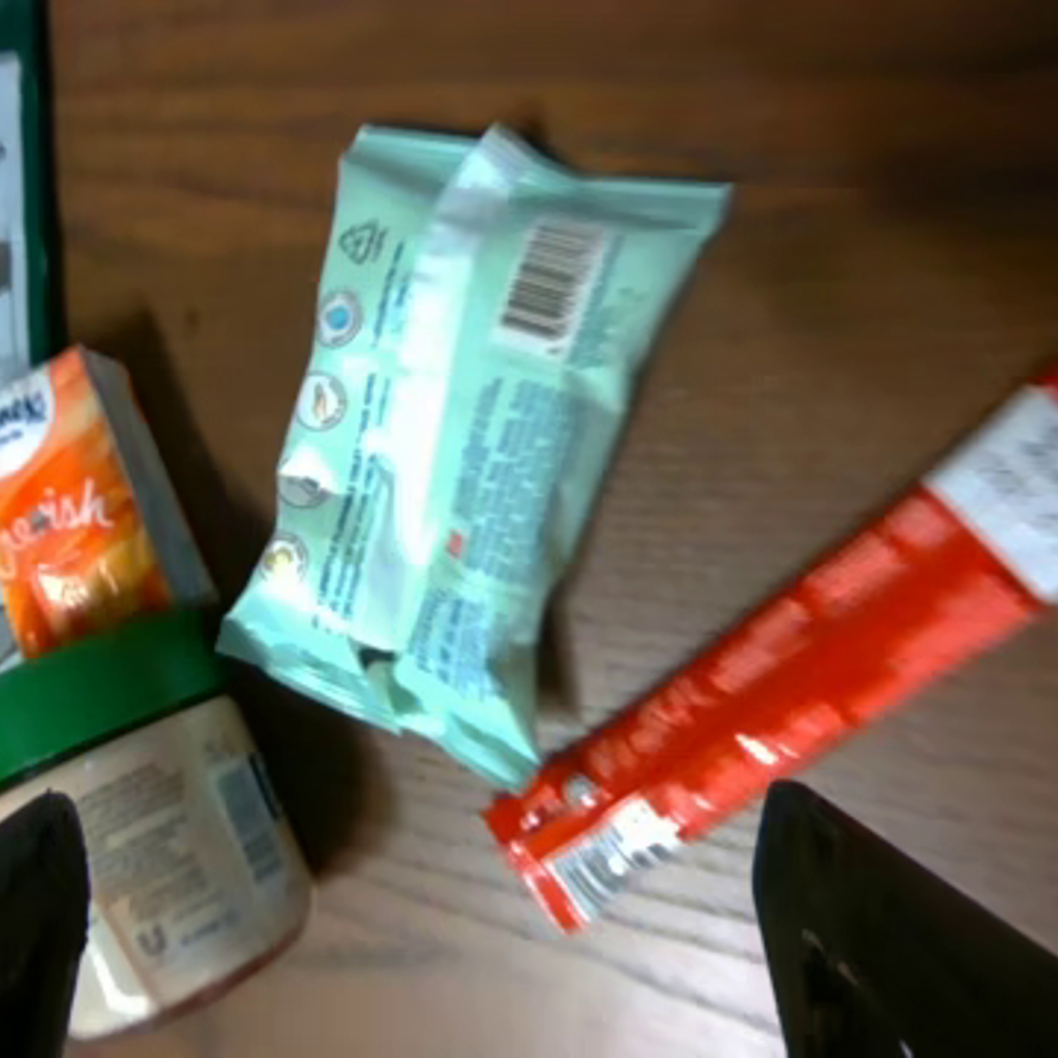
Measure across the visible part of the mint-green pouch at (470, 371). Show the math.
Actual span ≈ 13.1 cm
Opposite edges: (354, 712), (543, 158)
Span in pixels = √((543 − 354)² + (712 − 158)²) = 585 px
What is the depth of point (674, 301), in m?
0.200
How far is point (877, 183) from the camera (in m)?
0.181
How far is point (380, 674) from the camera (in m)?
0.222
